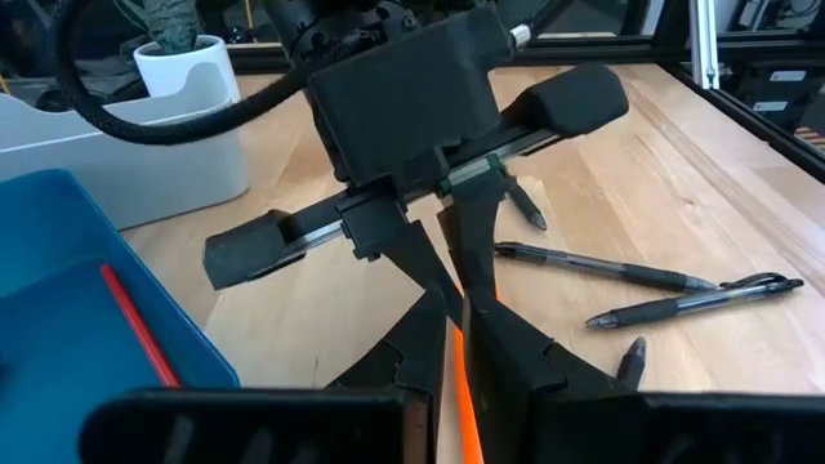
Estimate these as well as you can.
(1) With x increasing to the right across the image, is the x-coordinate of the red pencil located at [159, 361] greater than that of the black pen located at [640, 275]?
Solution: No.
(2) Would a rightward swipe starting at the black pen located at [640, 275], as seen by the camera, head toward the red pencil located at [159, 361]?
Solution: No.
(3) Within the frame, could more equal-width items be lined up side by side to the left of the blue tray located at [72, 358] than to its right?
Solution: No.
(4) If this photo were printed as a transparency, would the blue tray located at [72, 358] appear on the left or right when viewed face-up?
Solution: Left.
